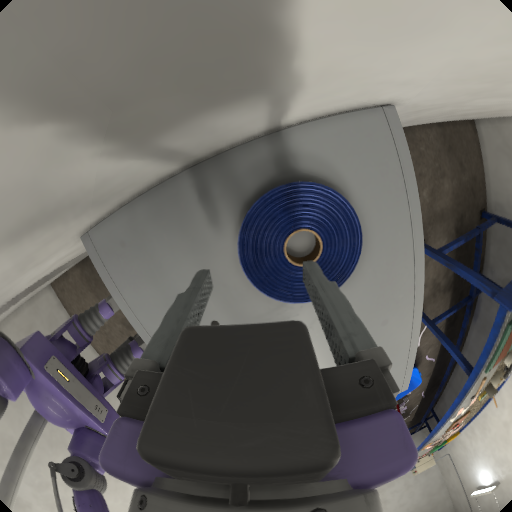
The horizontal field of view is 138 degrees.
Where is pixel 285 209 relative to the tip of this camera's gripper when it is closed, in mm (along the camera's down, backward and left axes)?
(-62, -41, -29)

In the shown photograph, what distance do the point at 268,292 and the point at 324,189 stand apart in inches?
5.09

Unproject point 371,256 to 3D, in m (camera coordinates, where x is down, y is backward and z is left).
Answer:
(0.001, -0.249, -0.150)

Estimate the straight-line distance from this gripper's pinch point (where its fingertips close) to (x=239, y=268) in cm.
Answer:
9.0

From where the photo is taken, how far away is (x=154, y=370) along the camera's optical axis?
69 millimetres

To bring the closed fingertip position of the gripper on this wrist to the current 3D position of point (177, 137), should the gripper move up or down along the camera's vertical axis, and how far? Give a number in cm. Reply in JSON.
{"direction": "up", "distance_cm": 8.7}

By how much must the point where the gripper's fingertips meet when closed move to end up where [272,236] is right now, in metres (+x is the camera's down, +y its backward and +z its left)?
(-0.035, -0.051, -0.016)

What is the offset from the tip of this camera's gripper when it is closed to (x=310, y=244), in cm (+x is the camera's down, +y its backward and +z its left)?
(-2.9, -7.6, -6.3)

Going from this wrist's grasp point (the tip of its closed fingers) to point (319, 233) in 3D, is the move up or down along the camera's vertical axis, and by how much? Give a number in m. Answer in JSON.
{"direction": "up", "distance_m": 0.039}

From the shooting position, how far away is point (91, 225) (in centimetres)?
23.1

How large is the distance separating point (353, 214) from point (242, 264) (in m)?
0.132

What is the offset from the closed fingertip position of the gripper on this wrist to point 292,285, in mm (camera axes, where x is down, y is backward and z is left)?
(19, -72, -41)

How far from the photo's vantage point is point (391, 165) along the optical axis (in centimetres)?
20.6

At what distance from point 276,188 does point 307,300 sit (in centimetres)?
13.5

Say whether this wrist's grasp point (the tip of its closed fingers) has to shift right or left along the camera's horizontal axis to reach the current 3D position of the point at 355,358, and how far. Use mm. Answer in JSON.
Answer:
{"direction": "right", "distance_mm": 38}

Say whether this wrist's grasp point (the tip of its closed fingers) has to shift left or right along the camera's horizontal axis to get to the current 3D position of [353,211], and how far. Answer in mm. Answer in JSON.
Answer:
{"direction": "right", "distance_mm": 104}

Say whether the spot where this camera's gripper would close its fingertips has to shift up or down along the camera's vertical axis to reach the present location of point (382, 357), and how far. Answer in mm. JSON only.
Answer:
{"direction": "down", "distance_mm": 23}

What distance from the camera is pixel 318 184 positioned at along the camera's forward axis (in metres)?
0.198

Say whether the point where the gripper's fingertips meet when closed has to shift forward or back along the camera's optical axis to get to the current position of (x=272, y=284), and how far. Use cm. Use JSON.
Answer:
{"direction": "forward", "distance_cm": 7.1}

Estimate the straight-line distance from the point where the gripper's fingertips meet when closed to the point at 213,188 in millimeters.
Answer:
114
